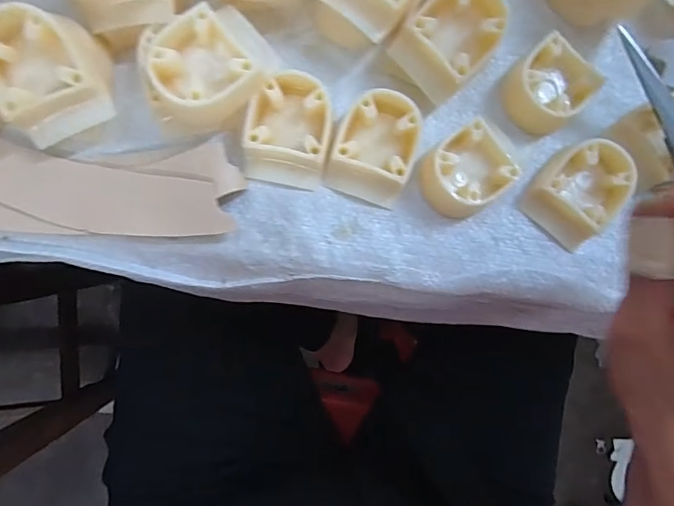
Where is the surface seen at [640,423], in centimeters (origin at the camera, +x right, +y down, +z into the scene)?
(13.8, 7.7, 20.3)

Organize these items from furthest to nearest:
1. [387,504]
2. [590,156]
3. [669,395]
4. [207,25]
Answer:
[387,504] → [590,156] → [207,25] → [669,395]

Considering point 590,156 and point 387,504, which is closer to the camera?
point 590,156

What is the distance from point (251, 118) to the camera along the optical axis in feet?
0.82

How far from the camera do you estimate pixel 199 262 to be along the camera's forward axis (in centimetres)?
26.6

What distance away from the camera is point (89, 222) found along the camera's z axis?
25.4 centimetres

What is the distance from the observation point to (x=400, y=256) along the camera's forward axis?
10.60 inches

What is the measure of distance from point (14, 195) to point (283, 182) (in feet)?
0.47

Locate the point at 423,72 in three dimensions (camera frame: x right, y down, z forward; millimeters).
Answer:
(49, -101, 252)

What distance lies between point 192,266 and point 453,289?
0.506 feet

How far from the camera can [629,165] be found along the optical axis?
0.26 metres

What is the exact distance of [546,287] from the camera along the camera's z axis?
27.0 cm

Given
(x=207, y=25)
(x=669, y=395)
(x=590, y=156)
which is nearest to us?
(x=669, y=395)

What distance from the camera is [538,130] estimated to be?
11.04 inches

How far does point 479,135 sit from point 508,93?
4.6 centimetres

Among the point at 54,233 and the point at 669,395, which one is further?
the point at 54,233

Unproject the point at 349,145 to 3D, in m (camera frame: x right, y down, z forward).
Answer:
(0.007, -0.060, 0.254)

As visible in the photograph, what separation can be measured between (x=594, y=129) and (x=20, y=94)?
1.064ft

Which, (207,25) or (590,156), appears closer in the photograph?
(207,25)

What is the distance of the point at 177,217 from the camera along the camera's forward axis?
0.838 ft

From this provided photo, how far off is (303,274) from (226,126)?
0.10 m

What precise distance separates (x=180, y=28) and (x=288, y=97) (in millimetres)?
64

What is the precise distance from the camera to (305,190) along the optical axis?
10.50 inches
